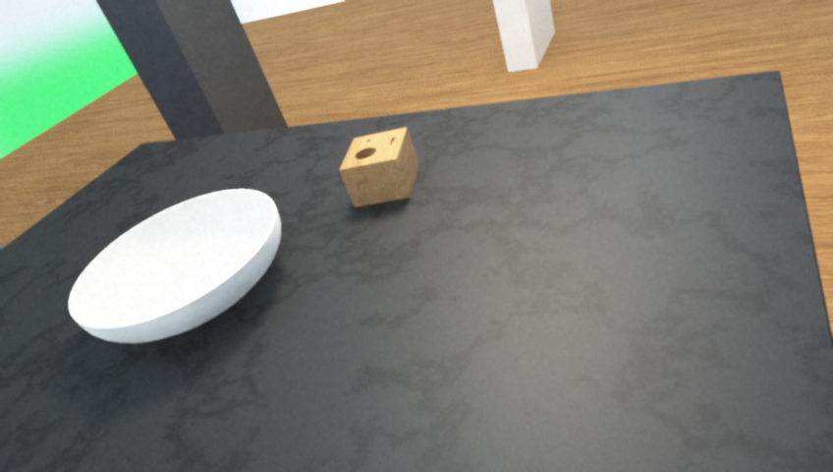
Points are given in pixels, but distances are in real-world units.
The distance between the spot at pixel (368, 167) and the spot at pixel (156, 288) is 0.31 m.
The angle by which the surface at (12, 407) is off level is 0°.
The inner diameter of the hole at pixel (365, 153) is 0.03 m.
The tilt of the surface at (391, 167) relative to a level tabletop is 90°.
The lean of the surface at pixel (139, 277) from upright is 60°.
